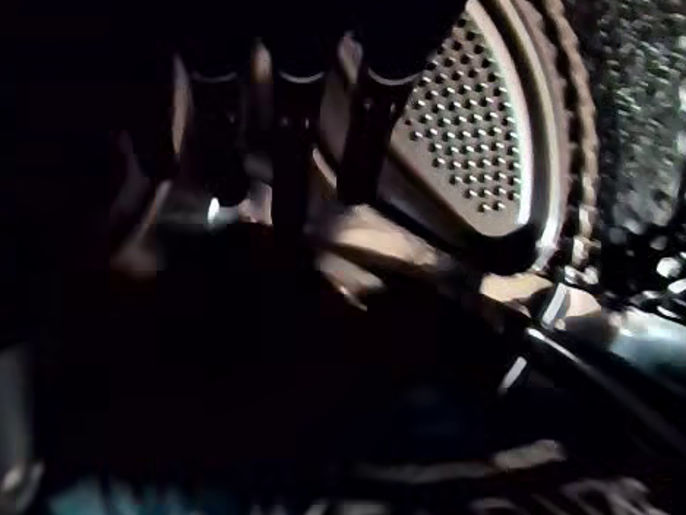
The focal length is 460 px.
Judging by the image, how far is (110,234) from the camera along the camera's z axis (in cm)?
6.8

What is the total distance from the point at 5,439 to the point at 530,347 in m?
0.14

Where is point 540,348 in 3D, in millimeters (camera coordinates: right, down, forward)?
(58, 27, 145)

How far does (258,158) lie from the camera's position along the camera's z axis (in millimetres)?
117

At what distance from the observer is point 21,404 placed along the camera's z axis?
0.217ft

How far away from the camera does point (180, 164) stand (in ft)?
0.35

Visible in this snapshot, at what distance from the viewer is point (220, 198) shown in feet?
0.39

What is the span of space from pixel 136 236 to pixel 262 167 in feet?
0.14

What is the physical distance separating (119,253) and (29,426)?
6.5cm

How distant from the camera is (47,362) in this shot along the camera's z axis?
0.227ft

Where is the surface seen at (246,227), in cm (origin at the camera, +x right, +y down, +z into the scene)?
(-3.3, -1.0, 15.2)

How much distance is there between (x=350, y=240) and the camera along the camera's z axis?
171 millimetres

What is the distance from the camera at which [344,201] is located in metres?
0.12

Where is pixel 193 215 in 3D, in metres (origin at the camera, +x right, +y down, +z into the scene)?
(-0.049, -0.014, 0.146)

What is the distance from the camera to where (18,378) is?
6.4cm
